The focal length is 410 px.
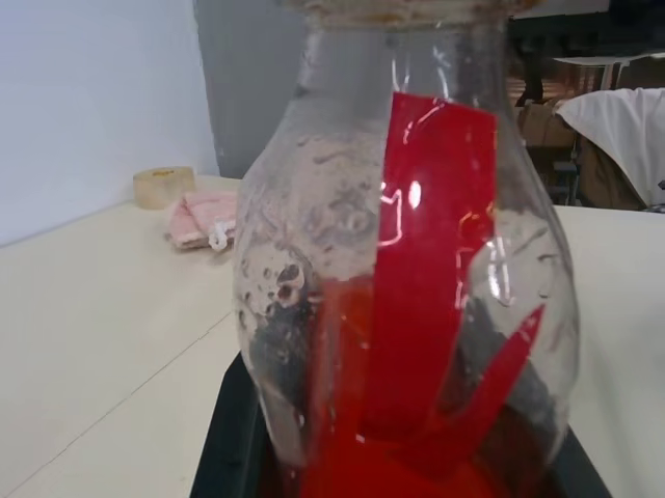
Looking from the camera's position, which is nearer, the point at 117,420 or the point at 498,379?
the point at 498,379

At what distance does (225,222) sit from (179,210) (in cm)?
10.4

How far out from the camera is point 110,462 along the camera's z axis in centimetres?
24.1

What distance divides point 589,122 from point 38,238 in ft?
4.788

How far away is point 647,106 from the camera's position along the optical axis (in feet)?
3.821

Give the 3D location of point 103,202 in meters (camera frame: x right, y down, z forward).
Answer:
(-0.371, -0.081, 0.658)

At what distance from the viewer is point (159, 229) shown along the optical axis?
57.5cm

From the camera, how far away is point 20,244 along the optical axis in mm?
552

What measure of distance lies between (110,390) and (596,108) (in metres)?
1.469

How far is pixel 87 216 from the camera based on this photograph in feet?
2.090

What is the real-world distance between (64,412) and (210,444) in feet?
0.927

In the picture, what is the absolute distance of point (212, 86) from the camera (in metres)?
0.816

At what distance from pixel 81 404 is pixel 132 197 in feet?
1.631

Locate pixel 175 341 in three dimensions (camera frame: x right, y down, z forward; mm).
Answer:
(-132, 75, 342)

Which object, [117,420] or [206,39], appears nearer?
[117,420]

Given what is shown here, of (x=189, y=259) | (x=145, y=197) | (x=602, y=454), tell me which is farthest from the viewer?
(x=145, y=197)

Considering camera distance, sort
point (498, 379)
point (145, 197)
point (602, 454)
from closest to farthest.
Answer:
point (498, 379), point (602, 454), point (145, 197)

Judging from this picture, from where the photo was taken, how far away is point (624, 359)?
0.972 feet

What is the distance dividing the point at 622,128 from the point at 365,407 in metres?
1.505

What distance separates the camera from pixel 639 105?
1178mm

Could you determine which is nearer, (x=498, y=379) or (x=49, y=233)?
(x=498, y=379)

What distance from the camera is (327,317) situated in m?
0.063

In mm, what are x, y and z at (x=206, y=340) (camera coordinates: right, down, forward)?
(-105, 74, 342)
